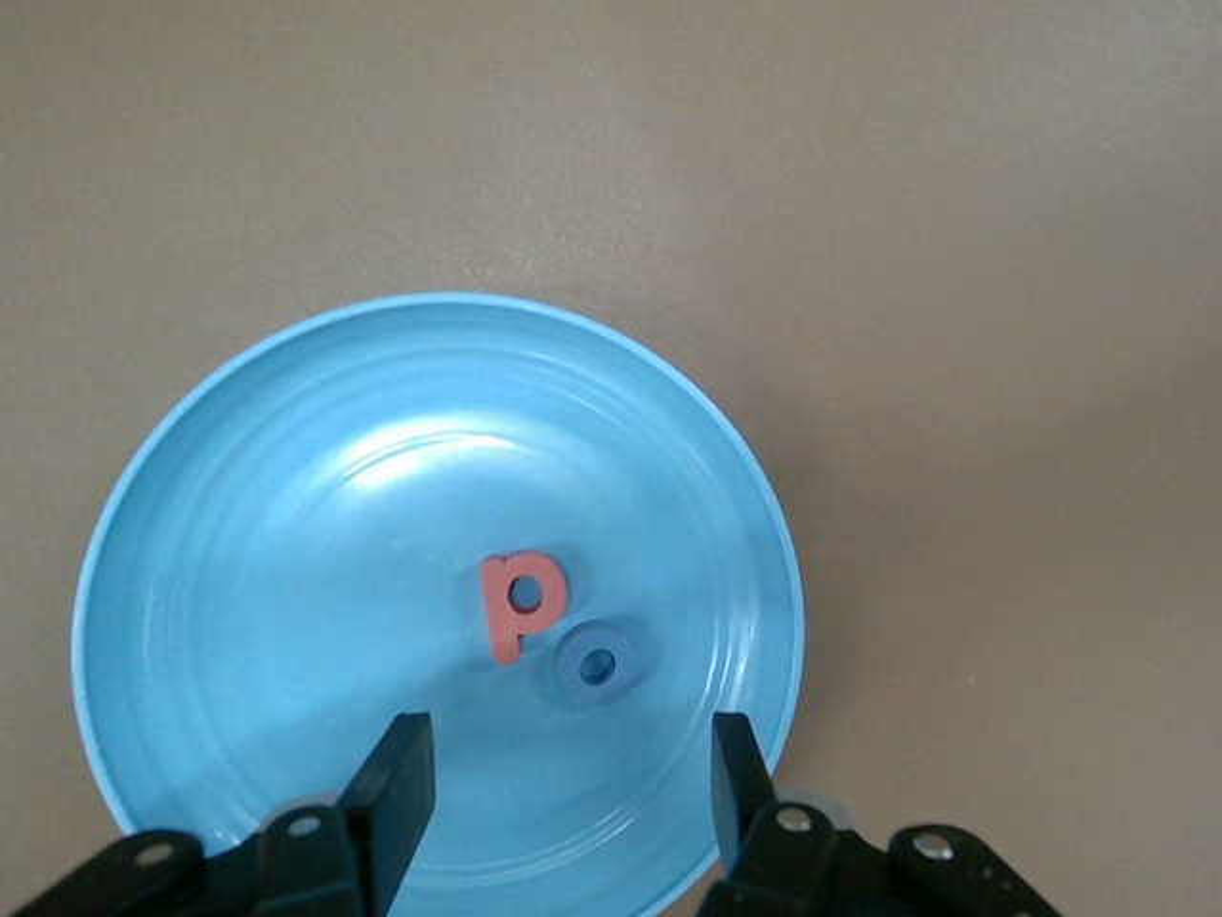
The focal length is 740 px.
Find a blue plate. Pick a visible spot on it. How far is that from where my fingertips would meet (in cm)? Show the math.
Where the fingertips would meet: pixel (570, 746), depth ~ 16.4 cm
Blue plate: pixel (209, 478), depth ~ 20.2 cm
Ahead = object depth - fingertip depth = 20.2 - 16.4 = 3.8 cm
Right of the fingertips ~ -10.2 cm
Down from the fingertips ~ -5.9 cm
Distance = sqrt(ahead**2 + right**2 + down**2) = sqrt(3.8**2 + (-10.2)**2 + (-5.9)**2) = 12.4 cm
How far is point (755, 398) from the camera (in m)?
0.236
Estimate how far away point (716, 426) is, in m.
0.211
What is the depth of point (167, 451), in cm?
19.3
